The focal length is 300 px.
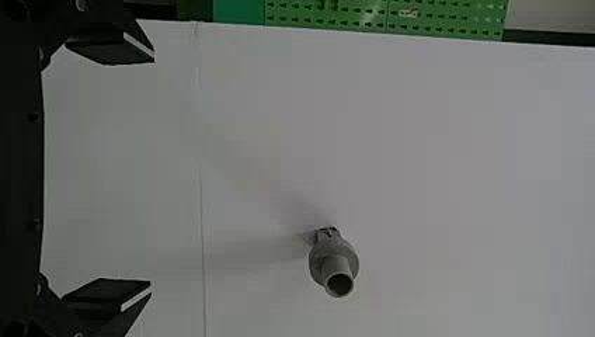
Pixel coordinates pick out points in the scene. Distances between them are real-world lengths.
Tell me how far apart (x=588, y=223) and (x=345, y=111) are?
0.450 metres

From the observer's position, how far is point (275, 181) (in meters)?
0.454

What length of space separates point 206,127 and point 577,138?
1.829ft

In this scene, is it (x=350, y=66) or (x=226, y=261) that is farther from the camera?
(x=226, y=261)

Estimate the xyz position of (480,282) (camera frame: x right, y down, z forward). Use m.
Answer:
(0.315, 0.192, 0.515)

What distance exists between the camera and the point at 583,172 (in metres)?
0.473

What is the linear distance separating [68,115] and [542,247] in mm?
764

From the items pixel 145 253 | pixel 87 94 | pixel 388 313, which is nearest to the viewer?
pixel 87 94

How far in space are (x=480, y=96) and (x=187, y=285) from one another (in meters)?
0.537

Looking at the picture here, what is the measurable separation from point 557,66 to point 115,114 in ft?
2.076

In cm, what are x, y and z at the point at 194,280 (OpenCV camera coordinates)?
(-16.6, 17.7, 48.9)

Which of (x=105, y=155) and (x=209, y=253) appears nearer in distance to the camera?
(x=105, y=155)

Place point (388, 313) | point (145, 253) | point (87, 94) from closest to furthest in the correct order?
point (87, 94), point (145, 253), point (388, 313)

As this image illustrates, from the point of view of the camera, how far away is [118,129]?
0.426 meters

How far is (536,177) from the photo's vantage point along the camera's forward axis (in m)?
0.472

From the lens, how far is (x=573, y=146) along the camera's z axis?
46.2 centimetres

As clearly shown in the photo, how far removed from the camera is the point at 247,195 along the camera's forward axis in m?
0.458

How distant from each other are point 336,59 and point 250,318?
1.426 feet

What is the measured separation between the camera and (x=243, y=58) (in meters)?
0.410

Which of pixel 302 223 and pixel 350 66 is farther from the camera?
pixel 302 223

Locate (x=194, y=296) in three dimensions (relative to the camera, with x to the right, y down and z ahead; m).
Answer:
(-0.169, 0.208, 0.496)

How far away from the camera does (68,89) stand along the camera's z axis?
0.411 m

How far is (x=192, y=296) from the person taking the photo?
0.496 meters
